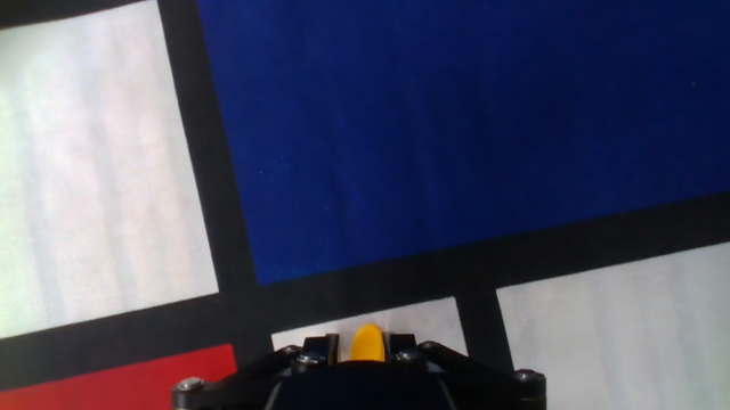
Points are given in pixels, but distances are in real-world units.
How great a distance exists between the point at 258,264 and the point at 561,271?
0.158m

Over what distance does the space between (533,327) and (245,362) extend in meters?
0.151

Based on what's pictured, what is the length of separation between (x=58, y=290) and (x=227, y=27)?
0.544 ft

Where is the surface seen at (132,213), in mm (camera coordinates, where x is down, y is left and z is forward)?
(7, 125, 274)

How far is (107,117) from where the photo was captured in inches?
10.84

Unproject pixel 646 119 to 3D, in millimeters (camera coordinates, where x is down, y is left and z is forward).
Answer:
(-42, -143, 267)

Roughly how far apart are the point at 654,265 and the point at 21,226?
332 mm

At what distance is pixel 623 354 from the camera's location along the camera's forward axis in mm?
266

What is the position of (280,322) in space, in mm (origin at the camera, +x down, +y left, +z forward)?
(64, 46, 271)

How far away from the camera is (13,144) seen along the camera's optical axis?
27.6 centimetres

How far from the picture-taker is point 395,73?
0.271 meters

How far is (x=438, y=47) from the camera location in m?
0.271

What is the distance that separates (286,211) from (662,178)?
0.195m

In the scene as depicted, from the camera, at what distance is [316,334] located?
0.883 ft

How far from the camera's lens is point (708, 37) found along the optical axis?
267 millimetres

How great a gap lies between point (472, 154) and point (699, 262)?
0.128m

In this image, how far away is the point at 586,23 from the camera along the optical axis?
269 millimetres

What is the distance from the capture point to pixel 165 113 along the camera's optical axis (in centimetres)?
27.5
